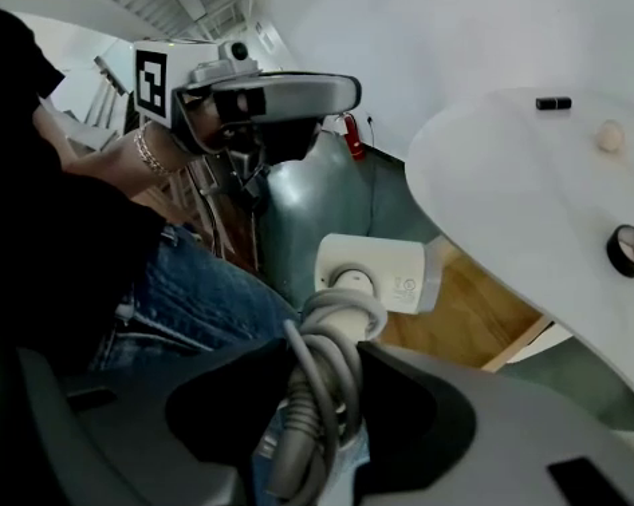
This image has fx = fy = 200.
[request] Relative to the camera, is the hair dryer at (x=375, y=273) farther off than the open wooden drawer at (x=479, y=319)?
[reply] No
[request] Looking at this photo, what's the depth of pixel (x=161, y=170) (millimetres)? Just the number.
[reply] 180
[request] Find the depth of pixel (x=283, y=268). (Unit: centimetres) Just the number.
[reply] 168.6
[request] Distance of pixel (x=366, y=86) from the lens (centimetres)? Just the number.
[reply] 118.7
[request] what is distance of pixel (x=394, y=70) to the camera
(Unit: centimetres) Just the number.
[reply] 81.5
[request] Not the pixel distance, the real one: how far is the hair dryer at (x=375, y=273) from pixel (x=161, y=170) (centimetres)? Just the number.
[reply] 24.2
